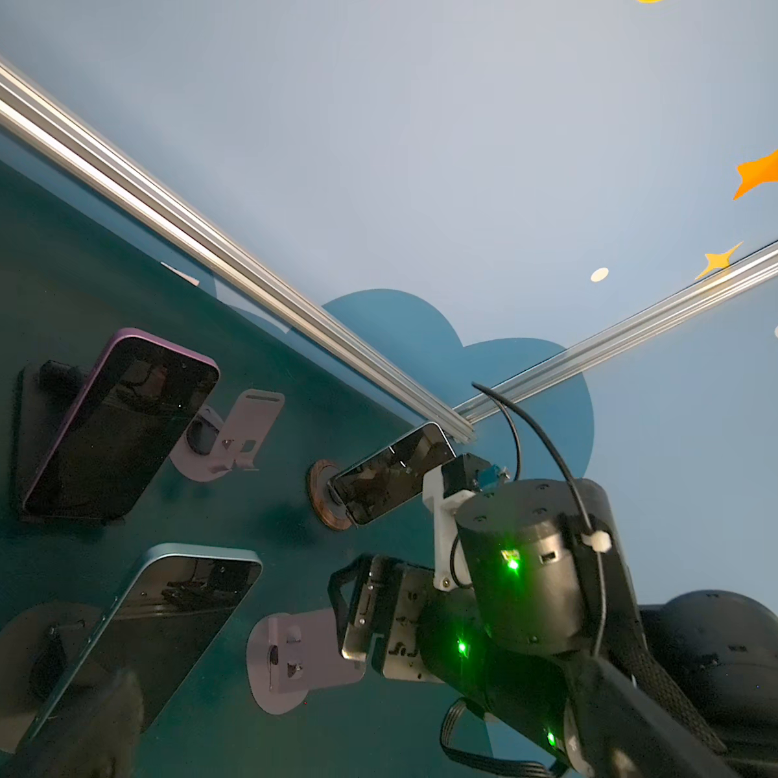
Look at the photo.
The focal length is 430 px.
(1) A crop window starts centred on the image; to move it farther from the purple phone at (151, 382), should it slide right or left?
[a] left [b] right
Solution: [b] right
(2) Suppose I mirror this picture across its vertical axis. Would the blue-rimmed phone at (185, 587) then appear on the left or right?
[a] left [b] right
Solution: [b] right
